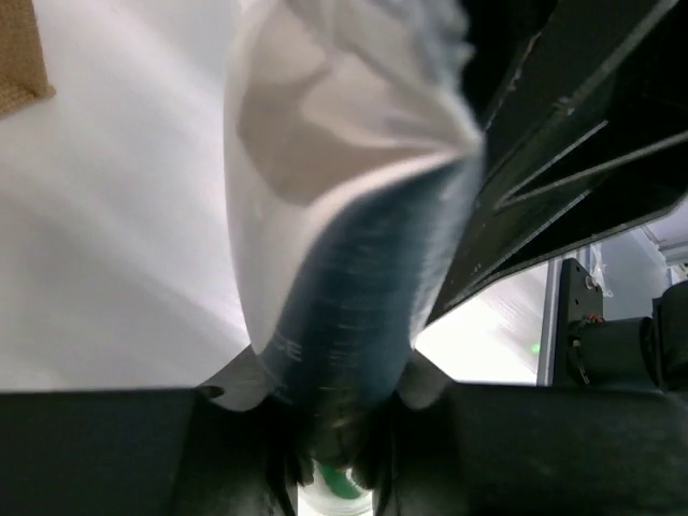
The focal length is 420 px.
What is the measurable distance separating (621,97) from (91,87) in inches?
8.16

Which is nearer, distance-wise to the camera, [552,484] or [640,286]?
[552,484]

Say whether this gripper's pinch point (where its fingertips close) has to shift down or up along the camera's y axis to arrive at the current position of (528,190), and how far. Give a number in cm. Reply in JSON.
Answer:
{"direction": "up", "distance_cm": 3.3}

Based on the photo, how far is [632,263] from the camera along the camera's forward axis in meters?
0.56

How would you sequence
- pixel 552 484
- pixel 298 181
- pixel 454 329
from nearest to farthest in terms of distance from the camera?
pixel 552 484, pixel 298 181, pixel 454 329

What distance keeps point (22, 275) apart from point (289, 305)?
14.7 cm

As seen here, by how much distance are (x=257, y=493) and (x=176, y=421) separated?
34mm

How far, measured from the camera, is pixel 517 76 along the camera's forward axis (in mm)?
69

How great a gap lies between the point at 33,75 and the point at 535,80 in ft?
0.57

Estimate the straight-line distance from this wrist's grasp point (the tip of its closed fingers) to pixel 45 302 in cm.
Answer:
11.4

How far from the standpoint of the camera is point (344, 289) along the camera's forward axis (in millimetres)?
58

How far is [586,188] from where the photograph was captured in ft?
0.33

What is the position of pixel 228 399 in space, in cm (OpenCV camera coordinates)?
(-2.0, 2.3, 7.0)

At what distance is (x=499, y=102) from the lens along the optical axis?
71mm

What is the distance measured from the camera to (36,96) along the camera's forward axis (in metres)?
0.17

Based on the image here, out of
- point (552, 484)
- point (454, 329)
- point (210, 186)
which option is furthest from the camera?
point (454, 329)

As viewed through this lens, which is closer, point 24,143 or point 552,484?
point 552,484

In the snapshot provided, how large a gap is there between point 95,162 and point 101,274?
5.0 centimetres

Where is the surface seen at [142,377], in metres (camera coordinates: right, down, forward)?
(-0.085, 0.048, 0.173)

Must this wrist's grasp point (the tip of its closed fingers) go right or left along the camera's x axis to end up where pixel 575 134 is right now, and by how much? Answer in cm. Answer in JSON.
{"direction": "right", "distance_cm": 4.6}

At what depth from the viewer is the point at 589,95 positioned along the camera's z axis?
69mm

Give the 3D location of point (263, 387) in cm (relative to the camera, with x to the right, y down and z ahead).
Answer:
(-1.5, 2.3, 7.8)

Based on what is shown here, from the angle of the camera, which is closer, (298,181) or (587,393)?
(587,393)

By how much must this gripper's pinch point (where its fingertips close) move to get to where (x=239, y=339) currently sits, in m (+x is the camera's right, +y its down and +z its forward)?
(-0.050, 0.018, 0.054)

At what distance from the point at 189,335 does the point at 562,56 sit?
0.17 meters

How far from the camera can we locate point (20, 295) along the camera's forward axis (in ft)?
0.51

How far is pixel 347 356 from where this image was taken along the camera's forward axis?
0.07m
